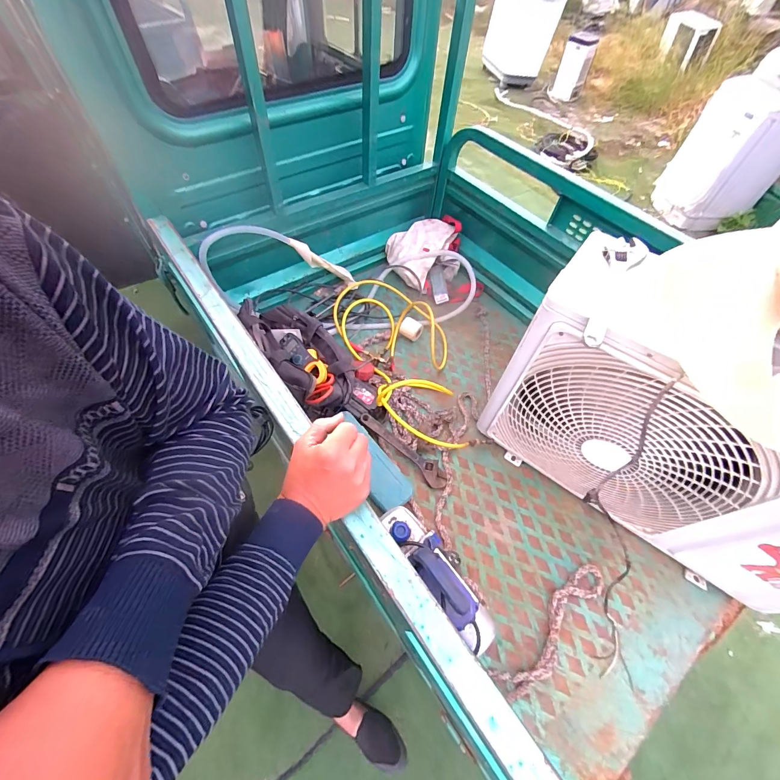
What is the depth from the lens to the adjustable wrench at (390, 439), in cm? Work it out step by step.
Opposite edges: (362, 415), (445, 485)
Real size parallel to the image plane ~ 29.9 cm
Size in the image = sqrt((445 - 362)**2 + (485 - 415)**2) = 109 px
Focal length ~ 360 px
Distance = focal length * real size / size in the image = 360 * 29.9 / 109 = 98.8 cm
